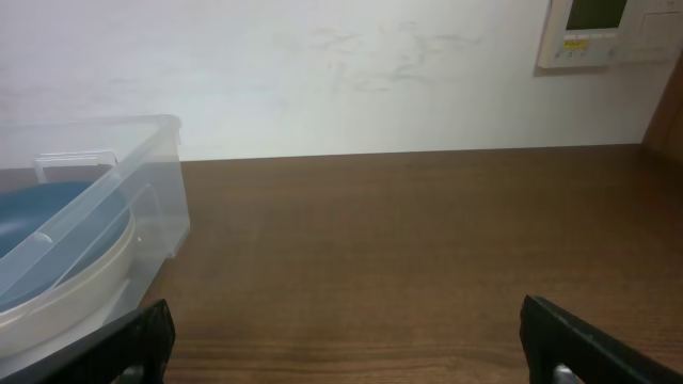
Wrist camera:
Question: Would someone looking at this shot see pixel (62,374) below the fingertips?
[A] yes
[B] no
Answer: [A]

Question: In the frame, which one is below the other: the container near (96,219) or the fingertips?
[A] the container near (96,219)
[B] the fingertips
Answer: [B]

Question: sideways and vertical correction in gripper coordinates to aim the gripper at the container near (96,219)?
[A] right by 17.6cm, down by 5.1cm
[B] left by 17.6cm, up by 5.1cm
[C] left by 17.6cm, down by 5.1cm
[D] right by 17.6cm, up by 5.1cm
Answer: [C]

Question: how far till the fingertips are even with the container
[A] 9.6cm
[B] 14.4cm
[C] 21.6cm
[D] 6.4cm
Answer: [B]

